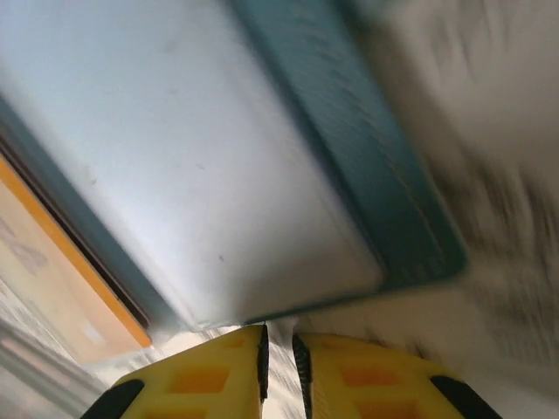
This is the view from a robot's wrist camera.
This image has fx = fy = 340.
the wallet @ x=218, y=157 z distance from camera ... 6.4 centimetres
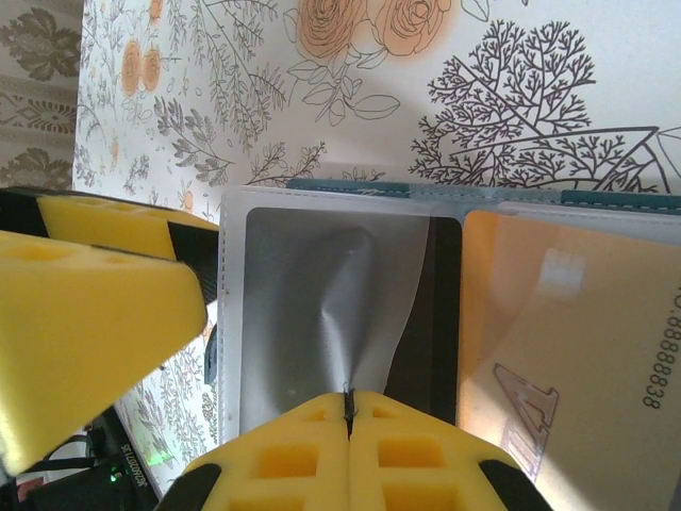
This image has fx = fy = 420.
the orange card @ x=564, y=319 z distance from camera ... 8.4 centimetres
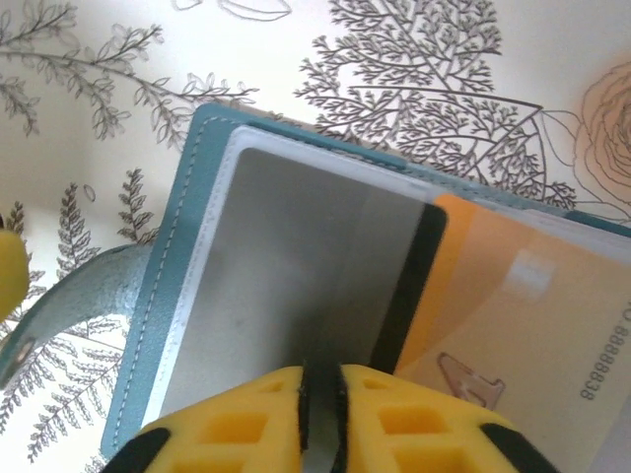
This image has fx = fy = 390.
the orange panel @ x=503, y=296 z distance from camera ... 8.5 centimetres
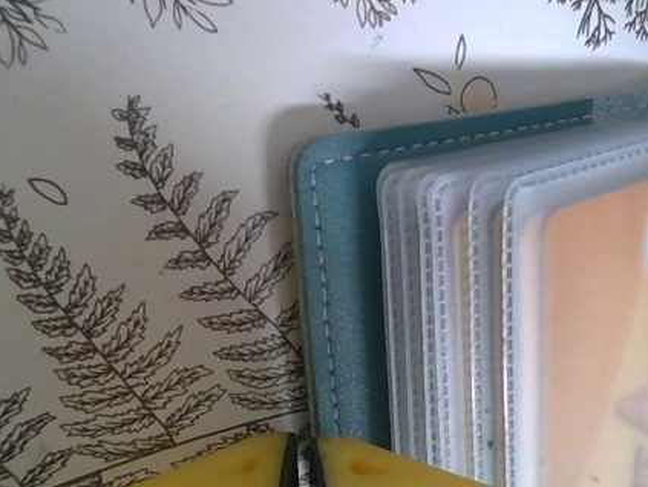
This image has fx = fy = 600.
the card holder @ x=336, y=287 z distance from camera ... 8.9 centimetres
